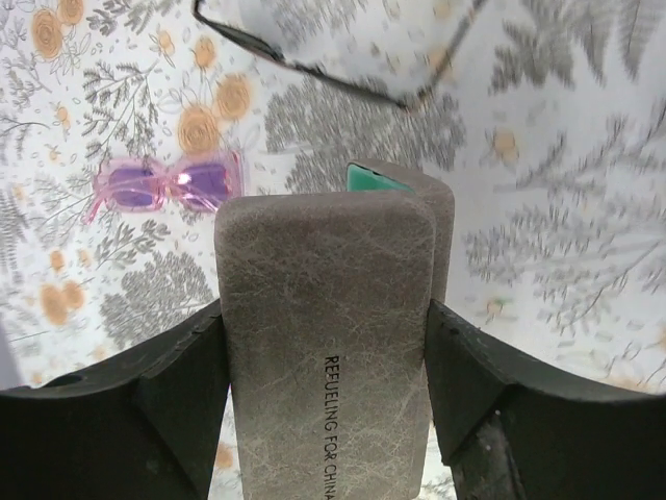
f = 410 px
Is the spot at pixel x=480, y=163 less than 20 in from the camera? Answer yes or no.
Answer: Yes
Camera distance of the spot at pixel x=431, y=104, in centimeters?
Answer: 23.0 cm
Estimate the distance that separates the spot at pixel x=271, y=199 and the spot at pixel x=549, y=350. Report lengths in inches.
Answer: 7.7 in
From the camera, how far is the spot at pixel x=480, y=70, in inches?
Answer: 8.5 in
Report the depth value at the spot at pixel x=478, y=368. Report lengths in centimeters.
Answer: 8.9 cm
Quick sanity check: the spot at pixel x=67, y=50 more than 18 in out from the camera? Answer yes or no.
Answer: No
